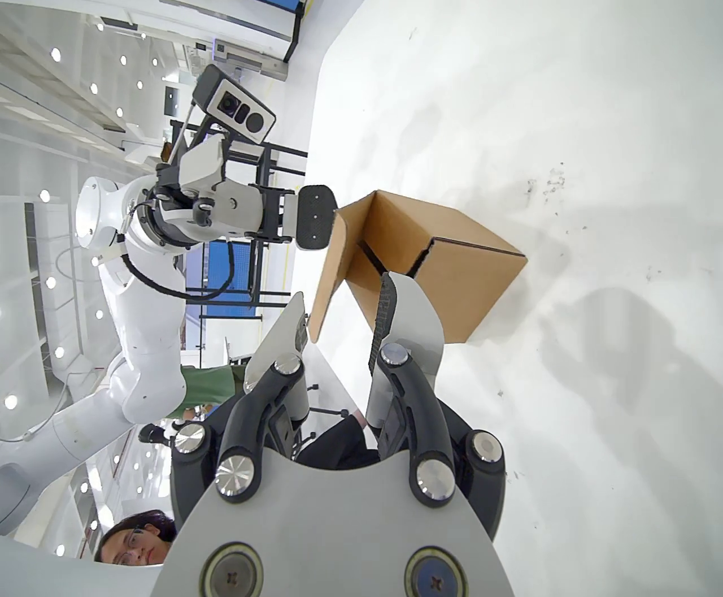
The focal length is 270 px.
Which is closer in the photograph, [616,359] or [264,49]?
[616,359]

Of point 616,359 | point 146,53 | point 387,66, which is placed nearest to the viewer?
point 616,359

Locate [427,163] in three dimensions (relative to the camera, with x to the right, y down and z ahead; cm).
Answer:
(8.3, -12.5, 26.5)

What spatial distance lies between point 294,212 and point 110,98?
5.716m

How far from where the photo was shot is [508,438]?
17.6 cm

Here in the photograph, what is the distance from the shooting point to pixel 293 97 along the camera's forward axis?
2.920 metres

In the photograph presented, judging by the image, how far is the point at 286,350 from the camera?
9.4 cm

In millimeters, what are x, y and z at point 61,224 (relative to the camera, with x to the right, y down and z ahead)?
(-4024, -938, 3722)

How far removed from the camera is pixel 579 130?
0.466 feet

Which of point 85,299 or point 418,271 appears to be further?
point 85,299

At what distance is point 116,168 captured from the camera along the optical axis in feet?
14.795

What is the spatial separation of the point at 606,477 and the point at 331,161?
20.62 inches

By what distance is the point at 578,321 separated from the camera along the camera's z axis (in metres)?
0.142

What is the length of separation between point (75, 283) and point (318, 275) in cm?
532.5

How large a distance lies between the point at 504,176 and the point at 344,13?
8.329ft

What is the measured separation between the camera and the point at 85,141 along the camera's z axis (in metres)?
3.818

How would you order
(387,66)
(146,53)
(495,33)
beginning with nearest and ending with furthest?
(495,33)
(387,66)
(146,53)

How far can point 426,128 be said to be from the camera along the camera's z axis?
0.267m

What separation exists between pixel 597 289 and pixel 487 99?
16.5 cm

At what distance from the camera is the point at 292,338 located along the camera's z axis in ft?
0.327

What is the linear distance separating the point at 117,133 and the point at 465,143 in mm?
6120

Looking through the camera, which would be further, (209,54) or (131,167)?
(131,167)

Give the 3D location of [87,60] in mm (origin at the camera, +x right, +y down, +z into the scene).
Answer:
(-3456, -3118, 3340)
